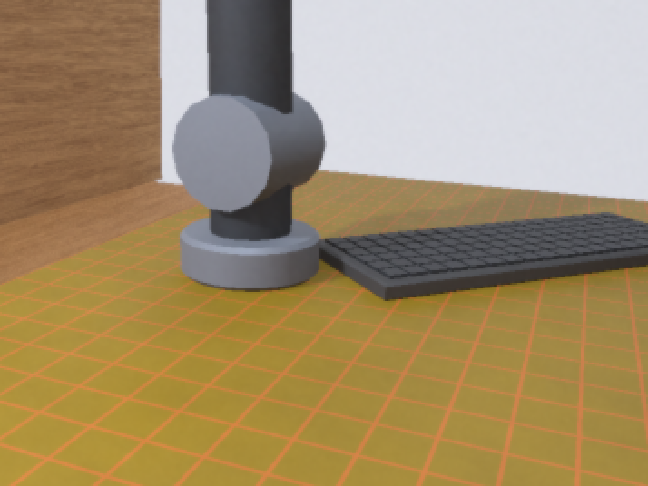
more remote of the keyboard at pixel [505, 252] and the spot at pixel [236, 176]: the keyboard at pixel [505, 252]
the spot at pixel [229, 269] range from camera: 0.563 meters
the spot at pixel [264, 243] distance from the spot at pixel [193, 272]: 0.061 meters
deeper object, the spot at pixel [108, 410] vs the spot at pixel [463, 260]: the spot at pixel [463, 260]
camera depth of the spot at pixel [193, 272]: 0.580 meters
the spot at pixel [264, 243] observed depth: 0.575 meters
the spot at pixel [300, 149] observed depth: 0.577 meters
